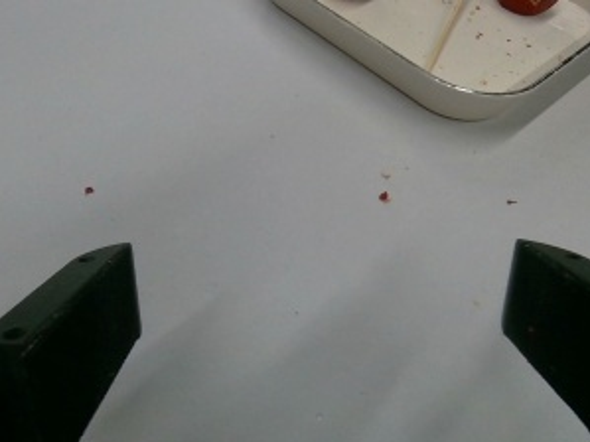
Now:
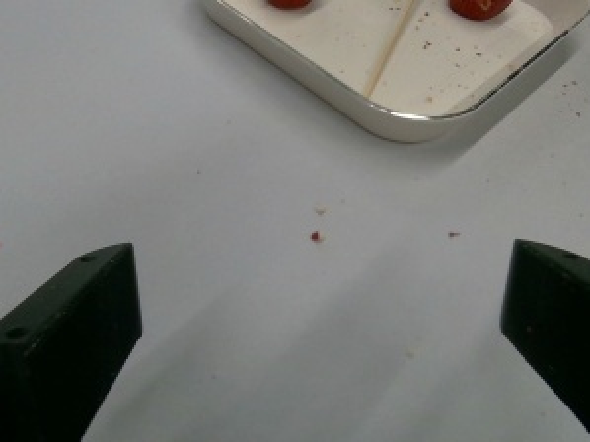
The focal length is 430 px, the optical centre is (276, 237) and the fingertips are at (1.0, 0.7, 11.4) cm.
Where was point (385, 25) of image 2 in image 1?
[440, 16]
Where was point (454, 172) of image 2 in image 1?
[509, 149]
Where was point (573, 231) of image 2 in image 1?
out of view
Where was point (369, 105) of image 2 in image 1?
[433, 80]
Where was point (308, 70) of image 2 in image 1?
[371, 46]
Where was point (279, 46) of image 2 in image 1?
[345, 25]
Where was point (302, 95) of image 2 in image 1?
[363, 73]
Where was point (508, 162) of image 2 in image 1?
[559, 142]
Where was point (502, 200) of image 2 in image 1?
[555, 175]
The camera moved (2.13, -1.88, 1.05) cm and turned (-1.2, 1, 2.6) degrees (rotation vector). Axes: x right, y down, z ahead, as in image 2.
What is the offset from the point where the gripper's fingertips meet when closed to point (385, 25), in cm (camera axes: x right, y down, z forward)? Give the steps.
Match in image 1: (440, 16)
Lens distortion: small
Without the rotation = (440, 16) rotated by (1.2, -1, -2.6) degrees = (423, -1)
Disparity in x = 423 - 385 = 38 px
Pixels from centre = 423 - 276 = 147 px
Depth = (focal length · move right - pixels from centre · move ahead) / disparity = (430 · 2.13 - 147 · 1.05) / 38 = (915.9 - 154.35) / 38 = 761.55 / 38 = 20.0 cm
Right of the camera = (x - centre x) · depth / focal length = (385 - 276) · 20.0 / 430 = 5.1 cm
Down from the camera = (y - centre y) · depth / focal length = (25 - 237) · 20.0 / 430 = -9.9 cm
Offset = (right, down, depth) - fingertips = (5.1, -9.9, 20.0) - (1.0, 0.7, 11.4) = (4.1, -10.6, 8.6) cm
Would closing now pinch that exact spot? no
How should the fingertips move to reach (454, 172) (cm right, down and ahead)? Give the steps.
Match in image 1: (509, 149)
Lens distortion: small
Without the rotation = (509, 149) rotated by (1.2, -1, -2.6) degrees = (496, 130)
Disparity in x = 496 - 454 = 42 px
Pixels from centre = 496 - 276 = 220 px
Depth = (focal length · move right - pixels from centre · move ahead) / disparity = (430 · 2.13 - 220 · 1.05) / 42 = (915.9 - 231) / 42 = 684.9 / 42 = 16.3 cm
Right of the camera = (x - centre x) · depth / focal length = (454 - 276) · 16.3 / 430 = 6.7 cm
Down from the camera = (y - centre y) · depth / focal length = (172 - 237) · 16.3 / 430 = -2.5 cm
Offset = (right, down, depth) - fingertips = (6.7, -2.5, 16.3) - (1.0, 0.7, 11.4) = (5.7, -3.2, 4.9) cm
Would closing now pinch that exact spot? no
